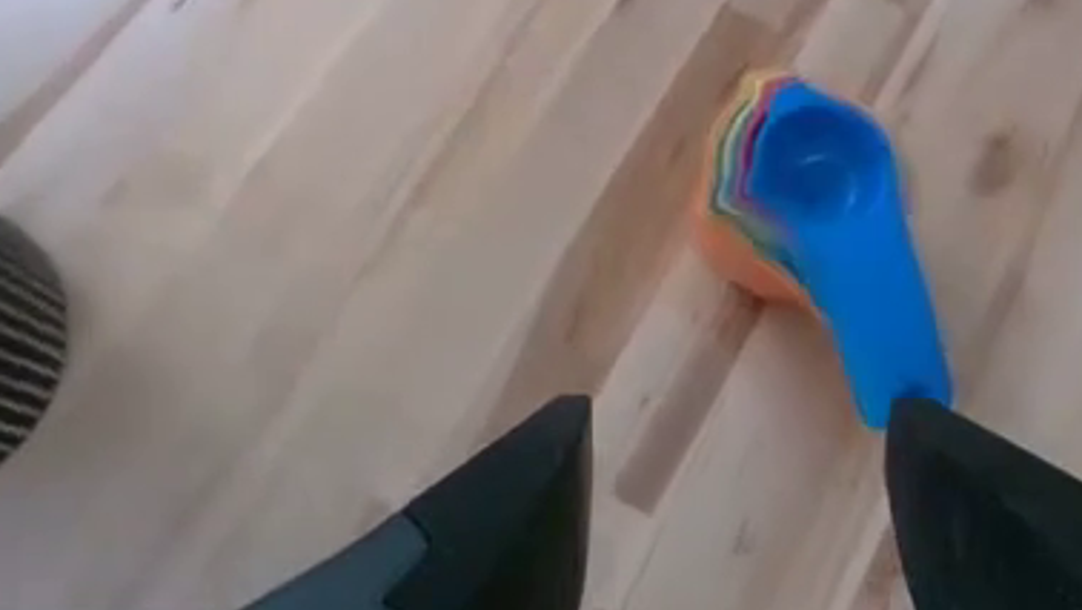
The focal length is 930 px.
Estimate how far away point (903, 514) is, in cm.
10.3
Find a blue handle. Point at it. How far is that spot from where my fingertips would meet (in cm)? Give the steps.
Where the fingertips would meet: at (753, 442), depth ~ 11.0 cm
Blue handle: at (822, 176), depth ~ 36.5 cm
Ahead = object depth - fingertip depth = 36.5 - 11.0 = 25.5 cm
Right of the fingertips ~ 5.1 cm
Down from the fingertips ~ -6.0 cm
Straight-line distance = sqrt(ahead**2 + right**2 + down**2) = sqrt(25.5**2 + 5.1**2 + (-6.0)**2) = 26.7 cm
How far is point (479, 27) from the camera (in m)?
0.435
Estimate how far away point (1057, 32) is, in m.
0.472
